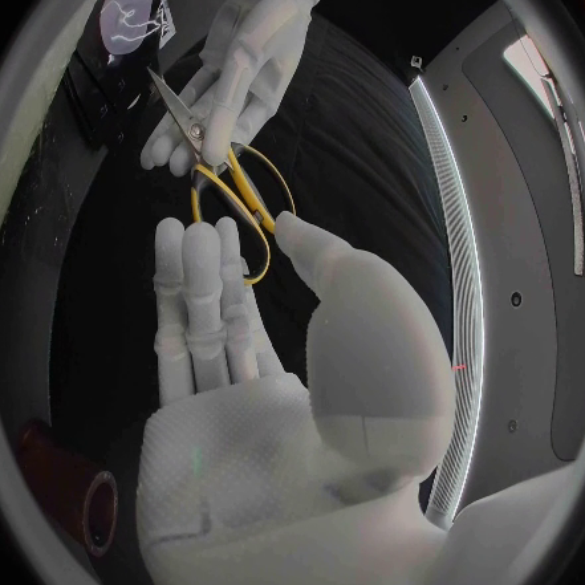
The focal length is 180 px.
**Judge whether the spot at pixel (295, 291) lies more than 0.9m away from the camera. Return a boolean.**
False

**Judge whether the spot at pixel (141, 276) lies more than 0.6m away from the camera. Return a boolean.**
False

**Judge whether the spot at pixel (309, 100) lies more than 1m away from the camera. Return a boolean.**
False

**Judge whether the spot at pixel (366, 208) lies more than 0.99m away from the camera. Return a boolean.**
False

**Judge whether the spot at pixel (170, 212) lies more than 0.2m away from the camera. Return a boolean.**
True

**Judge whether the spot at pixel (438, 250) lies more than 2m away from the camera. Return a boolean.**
False

